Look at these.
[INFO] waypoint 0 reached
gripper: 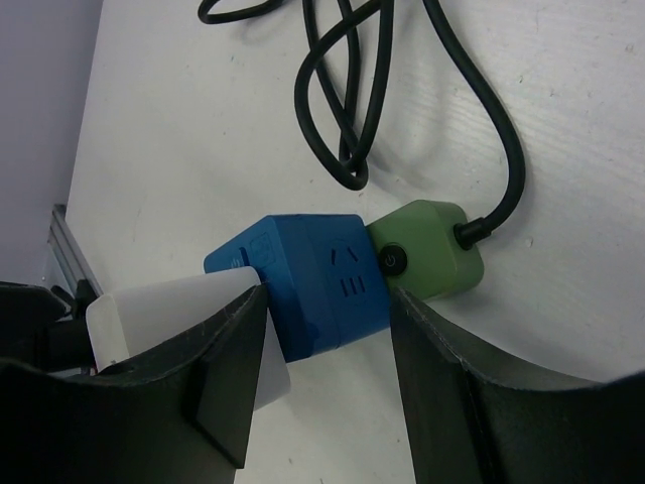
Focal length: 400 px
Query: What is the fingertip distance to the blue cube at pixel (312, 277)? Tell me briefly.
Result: The blue cube at pixel (312, 277) is 0.013 m away.
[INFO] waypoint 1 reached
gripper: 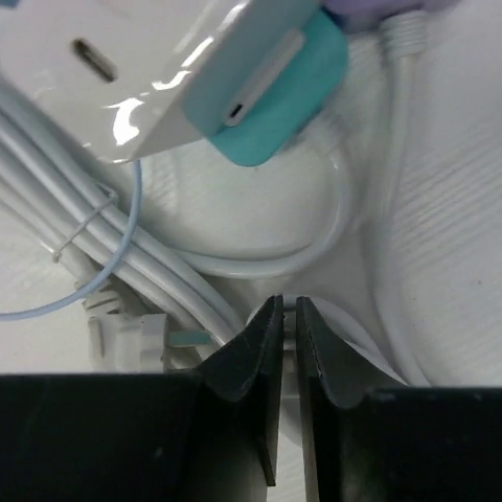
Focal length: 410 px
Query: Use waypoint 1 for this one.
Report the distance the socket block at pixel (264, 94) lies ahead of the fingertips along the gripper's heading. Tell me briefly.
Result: That'd be 0.022 m.
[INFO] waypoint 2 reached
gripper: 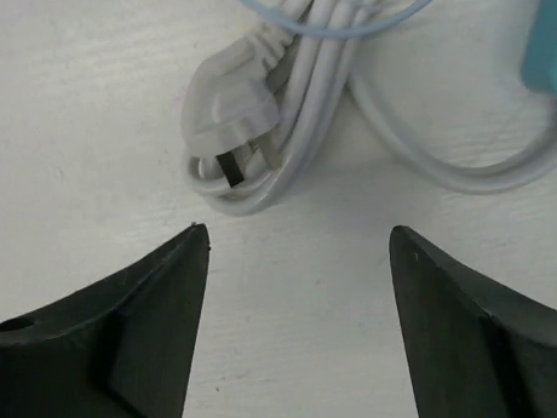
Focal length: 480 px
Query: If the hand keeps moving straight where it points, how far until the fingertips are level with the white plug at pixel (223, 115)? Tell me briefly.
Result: Still 0.037 m.
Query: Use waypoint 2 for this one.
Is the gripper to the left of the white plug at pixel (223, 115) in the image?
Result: no
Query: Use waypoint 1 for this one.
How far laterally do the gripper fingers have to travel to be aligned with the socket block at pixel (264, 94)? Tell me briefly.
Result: 0.006 m to the left, roughly.
